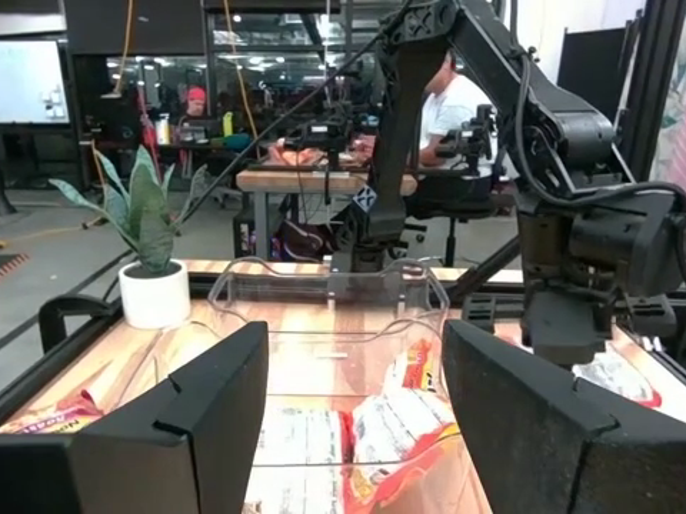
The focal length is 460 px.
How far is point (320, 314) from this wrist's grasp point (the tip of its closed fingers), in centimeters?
63.4

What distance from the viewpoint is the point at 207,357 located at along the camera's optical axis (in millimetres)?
82

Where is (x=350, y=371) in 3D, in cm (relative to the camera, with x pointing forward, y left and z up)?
(58.4, -0.9, -14.5)

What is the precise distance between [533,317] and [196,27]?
16.035 feet

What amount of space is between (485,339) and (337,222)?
0.671 meters

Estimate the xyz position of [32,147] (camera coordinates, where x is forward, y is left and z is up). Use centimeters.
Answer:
(489.8, 346.1, 121.7)

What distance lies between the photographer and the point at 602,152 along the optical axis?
419 millimetres

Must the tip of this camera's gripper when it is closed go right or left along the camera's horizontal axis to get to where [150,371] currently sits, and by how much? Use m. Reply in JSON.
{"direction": "left", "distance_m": 0.243}

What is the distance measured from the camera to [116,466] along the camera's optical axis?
40mm

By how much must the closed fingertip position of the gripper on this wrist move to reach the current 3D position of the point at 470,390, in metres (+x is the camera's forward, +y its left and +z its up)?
(-0.018, -0.022, -0.006)

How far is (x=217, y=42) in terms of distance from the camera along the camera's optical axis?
4.449m

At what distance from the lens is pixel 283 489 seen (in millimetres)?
349

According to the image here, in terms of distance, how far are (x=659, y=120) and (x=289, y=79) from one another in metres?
4.246

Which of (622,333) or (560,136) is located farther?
(622,333)

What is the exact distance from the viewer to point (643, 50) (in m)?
0.662

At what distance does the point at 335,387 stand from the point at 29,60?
5422 mm

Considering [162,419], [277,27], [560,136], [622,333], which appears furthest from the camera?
[277,27]

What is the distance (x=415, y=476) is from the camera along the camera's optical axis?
0.349 metres

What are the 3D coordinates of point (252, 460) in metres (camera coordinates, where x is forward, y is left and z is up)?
(0.088, 0.018, -0.040)

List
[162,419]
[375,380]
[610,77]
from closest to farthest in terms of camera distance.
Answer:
[162,419], [375,380], [610,77]

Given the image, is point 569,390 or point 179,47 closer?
point 569,390

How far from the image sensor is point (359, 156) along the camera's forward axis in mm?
2210

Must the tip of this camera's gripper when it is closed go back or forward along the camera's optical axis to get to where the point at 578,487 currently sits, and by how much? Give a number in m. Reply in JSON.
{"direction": "back", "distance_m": 0.047}

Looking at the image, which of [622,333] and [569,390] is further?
[622,333]

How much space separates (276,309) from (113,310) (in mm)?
251

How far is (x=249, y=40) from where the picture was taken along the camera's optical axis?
4.453 m
